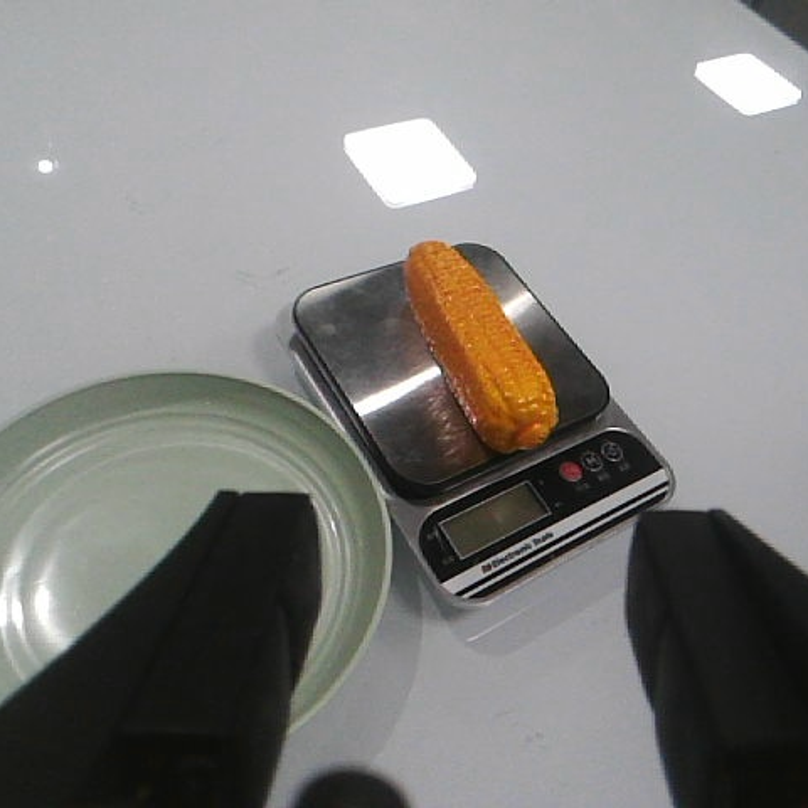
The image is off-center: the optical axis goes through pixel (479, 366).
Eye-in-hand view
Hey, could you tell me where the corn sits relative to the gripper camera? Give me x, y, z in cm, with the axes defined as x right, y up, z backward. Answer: 0.9, -0.6, -38.6
